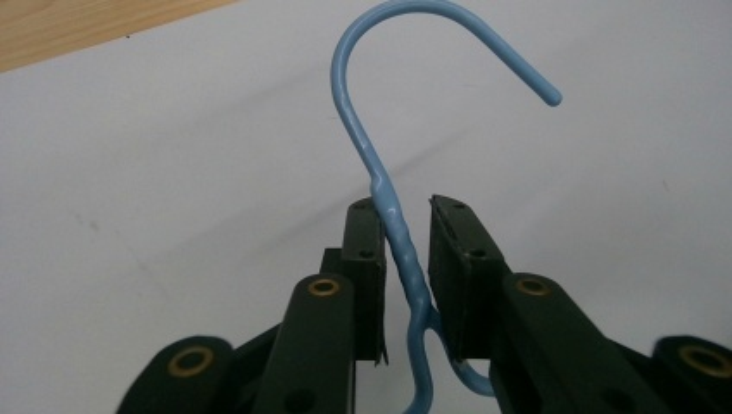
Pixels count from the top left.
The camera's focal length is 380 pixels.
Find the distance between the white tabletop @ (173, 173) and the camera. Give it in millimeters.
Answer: 160 mm.
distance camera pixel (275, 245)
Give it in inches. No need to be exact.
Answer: 6 in.
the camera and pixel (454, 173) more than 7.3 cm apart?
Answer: Yes.
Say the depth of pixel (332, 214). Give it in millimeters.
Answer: 160 mm.
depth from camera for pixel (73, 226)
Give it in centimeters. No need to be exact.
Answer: 14 cm.
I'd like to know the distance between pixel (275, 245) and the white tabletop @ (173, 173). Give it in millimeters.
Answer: 56 mm.
